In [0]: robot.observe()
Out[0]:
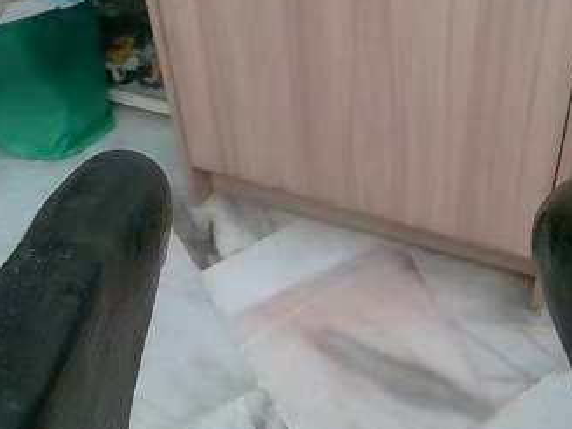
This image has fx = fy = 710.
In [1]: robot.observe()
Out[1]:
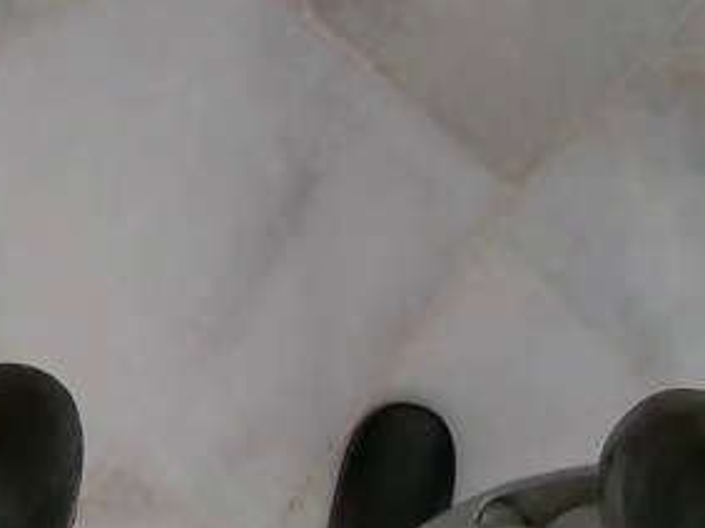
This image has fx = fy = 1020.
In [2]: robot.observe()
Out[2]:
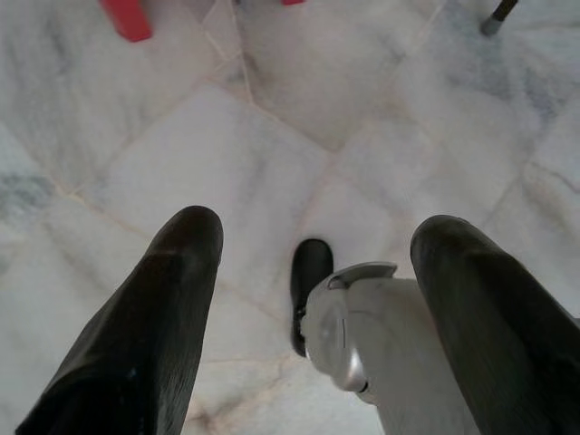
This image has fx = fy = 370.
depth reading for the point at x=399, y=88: 63.4 cm.
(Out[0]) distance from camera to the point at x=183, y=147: 111.9 cm.
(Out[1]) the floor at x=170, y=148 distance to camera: 64.5 cm.
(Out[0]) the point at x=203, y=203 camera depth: 119.7 cm.
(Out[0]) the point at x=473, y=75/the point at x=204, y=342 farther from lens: The point at x=204, y=342.
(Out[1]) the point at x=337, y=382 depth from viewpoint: 63.3 cm.
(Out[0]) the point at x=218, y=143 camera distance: 107.4 cm.
